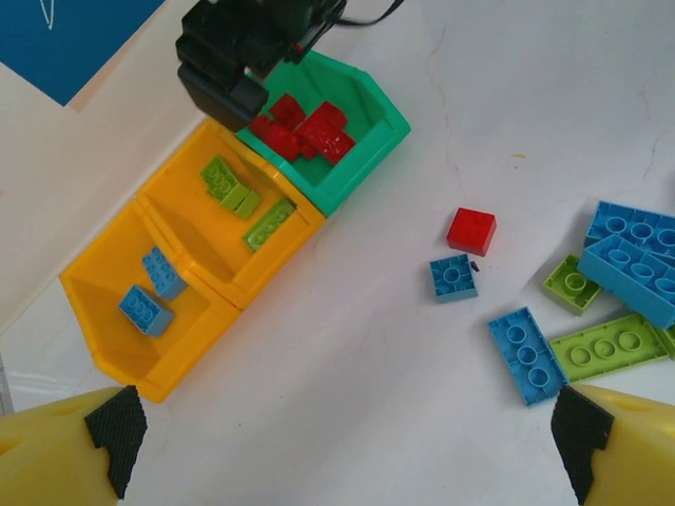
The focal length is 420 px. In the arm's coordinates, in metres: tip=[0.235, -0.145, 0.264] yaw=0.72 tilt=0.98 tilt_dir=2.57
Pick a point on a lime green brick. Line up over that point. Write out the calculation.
Lime green brick: at (565, 285)
Where the gripper would land: (478, 445)
Gap right in the picture ≈ 0.080 m
Gap up in the picture ≈ 0.103 m
Picture right, in the arm's axes = (cos(yaw), sin(yaw)) = (cos(0.72), sin(0.72)) = (0.752, 0.659)
Picture up, in the arm's axes = (-sin(yaw), cos(yaw)) = (-0.659, 0.752)
Move = gap right × picture right + gap up × picture up = 0.080 × (0.752, 0.659) + 0.103 × (-0.659, 0.752) = (-0.008, 0.130) m
Target = tip + move = (0.235, -0.145) + (-0.008, 0.130) = (0.227, -0.015) m
Length of the move = √((-0.008)² + 0.130²) = 0.130 m
Lined up before moving (within 0.02 m)? 0.130 ≥ 0.02, so no
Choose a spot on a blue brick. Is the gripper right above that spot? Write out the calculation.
Blue brick: at (540, 378)
Where the gripper would land: (478, 445)
Gap right in the picture ≈ 0.049 m
Gap up in the picture ≈ 0.041 m
Picture right, in the arm's axes = (cos(yaw), sin(yaw)) = (cos(0.72), sin(0.72)) = (0.752, 0.659)
Picture up, in the arm's axes = (-sin(yaw), cos(yaw)) = (-0.659, 0.752)
Move = gap right × picture right + gap up × picture up = 0.049 × (0.752, 0.659) + 0.041 × (-0.659, 0.752) = (0.010, 0.063) m
Target = tip + move = (0.235, -0.145) + (0.010, 0.063) = (0.245, -0.082) m
Length of the move = √(0.010² + 0.063²) = 0.064 m
Lined up (within 0.02 m)? 0.064 ≥ 0.02, so no
